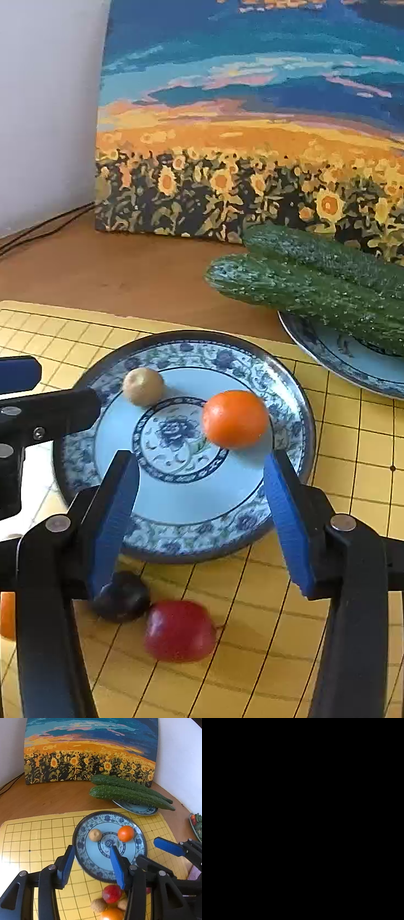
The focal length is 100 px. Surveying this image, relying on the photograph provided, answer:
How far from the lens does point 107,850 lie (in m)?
0.181

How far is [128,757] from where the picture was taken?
0.304 meters

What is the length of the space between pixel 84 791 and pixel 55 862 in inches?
9.27

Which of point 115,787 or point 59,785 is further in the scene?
point 59,785

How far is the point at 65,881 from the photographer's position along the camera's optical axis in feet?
0.217

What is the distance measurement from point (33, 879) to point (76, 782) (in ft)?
0.988

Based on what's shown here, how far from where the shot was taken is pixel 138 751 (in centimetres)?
29.8

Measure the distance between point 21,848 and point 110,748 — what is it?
0.365 meters

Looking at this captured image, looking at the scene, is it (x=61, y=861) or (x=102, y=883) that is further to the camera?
(x=102, y=883)

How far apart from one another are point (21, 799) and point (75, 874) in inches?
9.68

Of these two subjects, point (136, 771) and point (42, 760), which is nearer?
point (42, 760)

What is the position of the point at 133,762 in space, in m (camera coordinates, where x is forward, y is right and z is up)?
(0.321, 0.126, 0.208)

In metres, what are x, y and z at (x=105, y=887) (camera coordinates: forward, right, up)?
(0.127, 0.010, -0.103)

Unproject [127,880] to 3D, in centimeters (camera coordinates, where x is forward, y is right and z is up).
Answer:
(6.6, 2.2, -4.7)

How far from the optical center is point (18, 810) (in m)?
0.194

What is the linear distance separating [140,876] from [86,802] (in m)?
0.222

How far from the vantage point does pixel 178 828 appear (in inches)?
11.41

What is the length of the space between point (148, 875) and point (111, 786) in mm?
196

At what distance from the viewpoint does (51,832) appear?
0.180 m

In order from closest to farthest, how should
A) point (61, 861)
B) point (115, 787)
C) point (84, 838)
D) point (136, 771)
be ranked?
point (61, 861) → point (84, 838) → point (115, 787) → point (136, 771)

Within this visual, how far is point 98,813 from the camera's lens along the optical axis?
0.216 meters

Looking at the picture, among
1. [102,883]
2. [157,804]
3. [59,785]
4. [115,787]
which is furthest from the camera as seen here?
[59,785]

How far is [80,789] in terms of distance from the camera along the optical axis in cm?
28.7
